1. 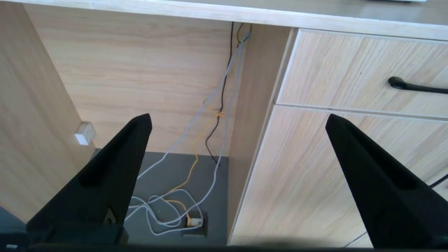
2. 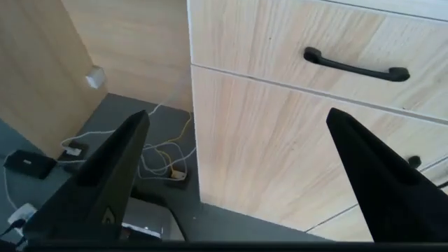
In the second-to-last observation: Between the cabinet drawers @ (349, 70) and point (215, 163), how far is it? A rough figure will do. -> 961 mm
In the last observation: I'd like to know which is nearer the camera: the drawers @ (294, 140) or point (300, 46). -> point (300, 46)
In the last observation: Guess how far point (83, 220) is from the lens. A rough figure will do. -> 62 mm
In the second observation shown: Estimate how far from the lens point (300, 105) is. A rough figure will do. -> 409 mm
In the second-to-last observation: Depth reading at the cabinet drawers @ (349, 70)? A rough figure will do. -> 350 mm
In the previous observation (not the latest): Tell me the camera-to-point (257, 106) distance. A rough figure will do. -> 528 mm
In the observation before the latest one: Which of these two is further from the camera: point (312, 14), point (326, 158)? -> point (326, 158)
